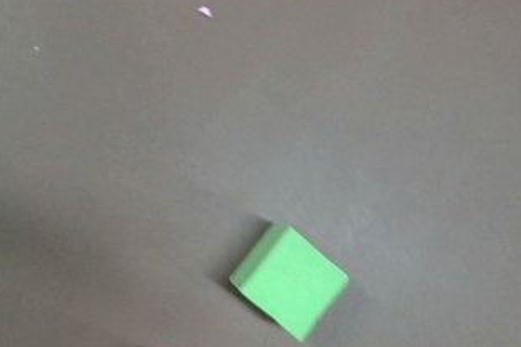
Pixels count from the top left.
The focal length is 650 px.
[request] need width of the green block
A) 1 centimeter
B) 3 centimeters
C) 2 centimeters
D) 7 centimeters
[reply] D
